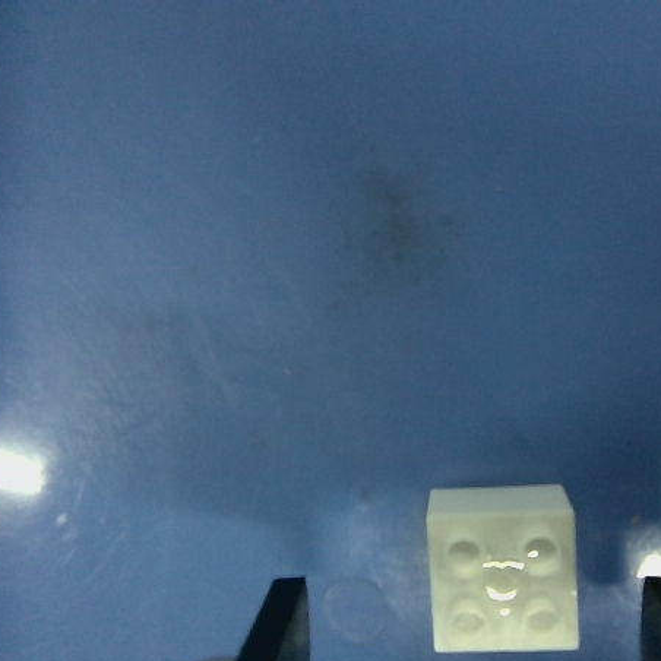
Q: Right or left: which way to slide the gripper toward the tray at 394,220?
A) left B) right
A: A)
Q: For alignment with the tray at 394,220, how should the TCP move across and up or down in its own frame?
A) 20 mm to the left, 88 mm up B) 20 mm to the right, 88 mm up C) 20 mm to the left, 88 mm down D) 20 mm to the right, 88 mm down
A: A)
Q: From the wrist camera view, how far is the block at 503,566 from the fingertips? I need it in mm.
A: 16 mm
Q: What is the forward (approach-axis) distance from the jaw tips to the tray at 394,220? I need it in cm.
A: 1.0 cm
